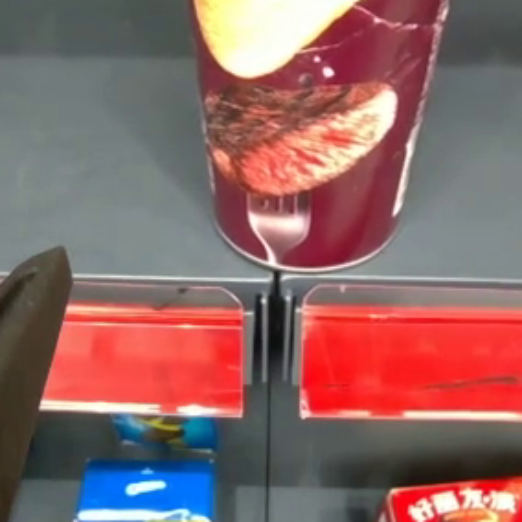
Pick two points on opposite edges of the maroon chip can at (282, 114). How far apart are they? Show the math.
Actual span ≈ 6.1 cm
Opposite edges: (204, 114), (421, 114)
Span in the image = 421 - 204 = 217 px
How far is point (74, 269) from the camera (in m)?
0.198
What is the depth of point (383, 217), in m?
0.189
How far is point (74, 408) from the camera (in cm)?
20.9
